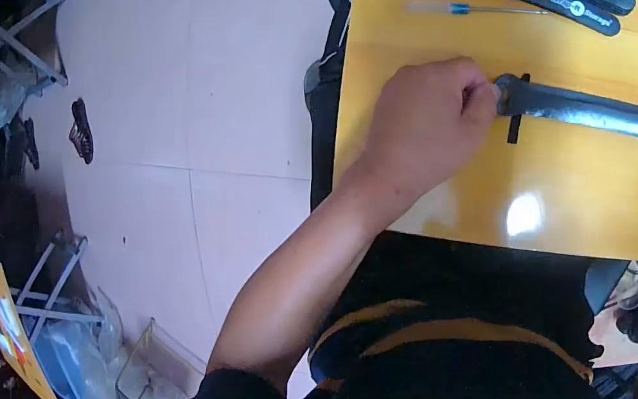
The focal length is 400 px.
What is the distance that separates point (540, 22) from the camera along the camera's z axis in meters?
0.265

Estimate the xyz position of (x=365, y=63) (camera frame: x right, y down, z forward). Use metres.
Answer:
(0.037, -0.118, 0.331)

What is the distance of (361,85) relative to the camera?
340mm

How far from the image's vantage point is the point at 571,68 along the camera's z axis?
265 millimetres

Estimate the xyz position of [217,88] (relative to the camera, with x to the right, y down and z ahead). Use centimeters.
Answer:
(-27.2, -27.0, 96.7)

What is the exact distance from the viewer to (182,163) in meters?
1.078

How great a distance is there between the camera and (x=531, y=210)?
1.029ft

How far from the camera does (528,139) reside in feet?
0.984

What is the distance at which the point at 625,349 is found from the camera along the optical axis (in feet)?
1.794

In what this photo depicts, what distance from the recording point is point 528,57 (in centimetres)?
27.8

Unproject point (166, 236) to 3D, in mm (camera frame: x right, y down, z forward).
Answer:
(-486, 117, 1178)

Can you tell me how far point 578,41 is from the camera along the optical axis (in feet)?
0.838
